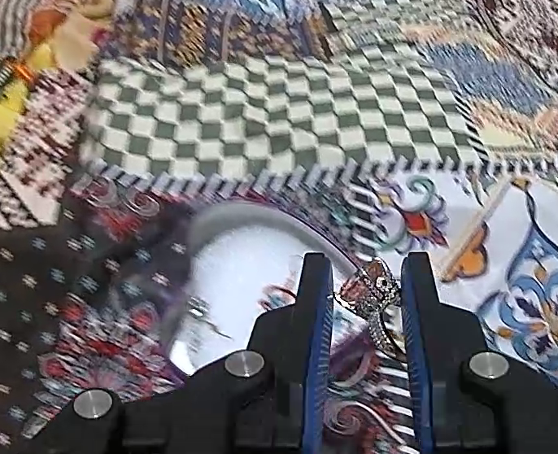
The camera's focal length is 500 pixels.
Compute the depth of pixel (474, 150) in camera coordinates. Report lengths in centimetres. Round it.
29
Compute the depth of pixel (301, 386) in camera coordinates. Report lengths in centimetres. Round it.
8
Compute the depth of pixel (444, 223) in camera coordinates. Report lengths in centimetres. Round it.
27
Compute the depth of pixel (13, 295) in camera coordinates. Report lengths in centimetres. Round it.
25
